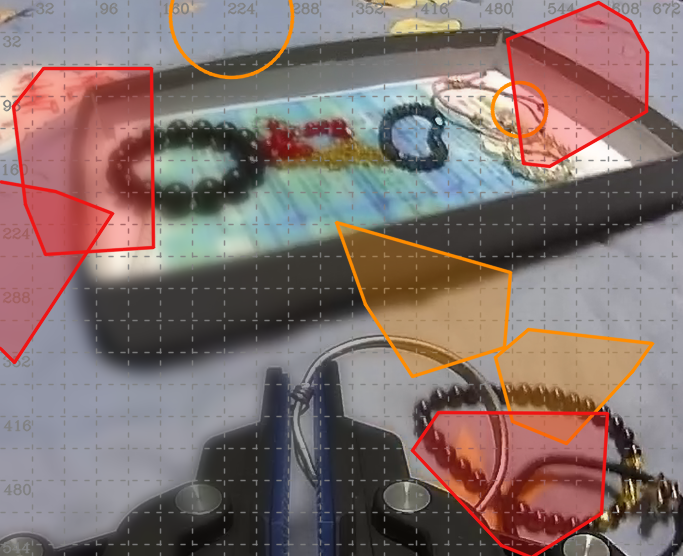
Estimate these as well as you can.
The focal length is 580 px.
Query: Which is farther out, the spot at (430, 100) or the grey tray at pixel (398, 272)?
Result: The spot at (430, 100).
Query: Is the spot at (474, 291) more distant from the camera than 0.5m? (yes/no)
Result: No.
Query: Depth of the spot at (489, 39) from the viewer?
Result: ~0.388m.
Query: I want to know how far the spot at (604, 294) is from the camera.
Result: ~0.218m.
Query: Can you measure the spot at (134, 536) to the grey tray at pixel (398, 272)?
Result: ~0.155m.
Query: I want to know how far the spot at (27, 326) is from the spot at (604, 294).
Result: ~0.226m.
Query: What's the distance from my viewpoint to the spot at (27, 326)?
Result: ~0.195m.
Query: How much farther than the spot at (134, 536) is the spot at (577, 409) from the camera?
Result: ~0.106m.
